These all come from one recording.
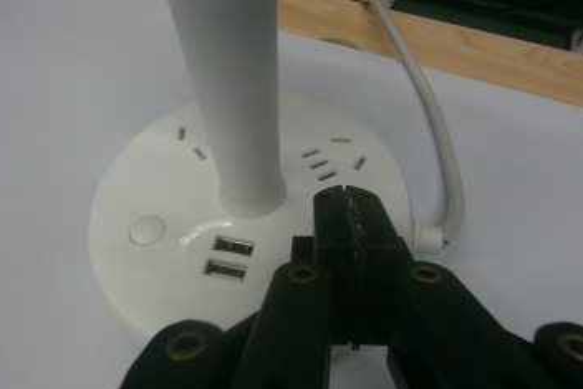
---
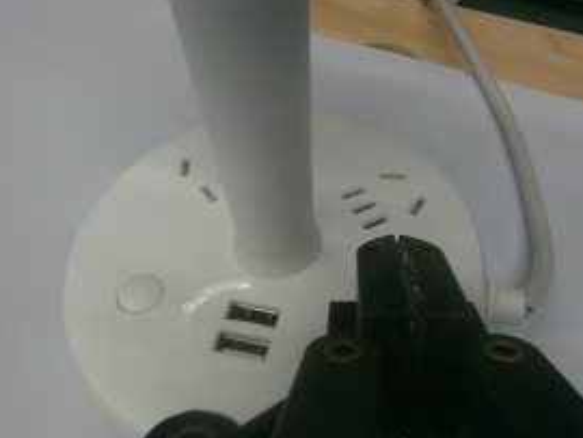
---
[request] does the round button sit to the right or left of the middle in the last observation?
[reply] Left.
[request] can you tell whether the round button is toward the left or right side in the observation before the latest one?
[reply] Left.
